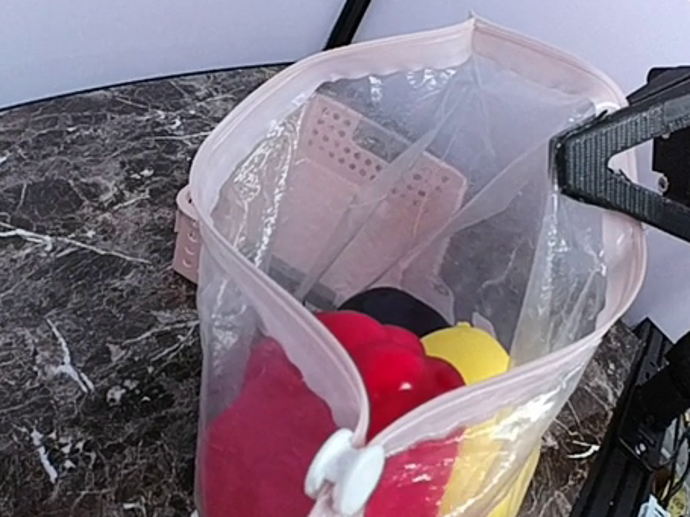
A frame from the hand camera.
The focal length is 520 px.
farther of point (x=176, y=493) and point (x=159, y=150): Point (x=159, y=150).
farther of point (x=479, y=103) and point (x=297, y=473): Point (x=479, y=103).
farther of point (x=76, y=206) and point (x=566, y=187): Point (x=76, y=206).
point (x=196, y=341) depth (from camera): 16 in.
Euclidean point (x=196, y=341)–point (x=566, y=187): 13 in.
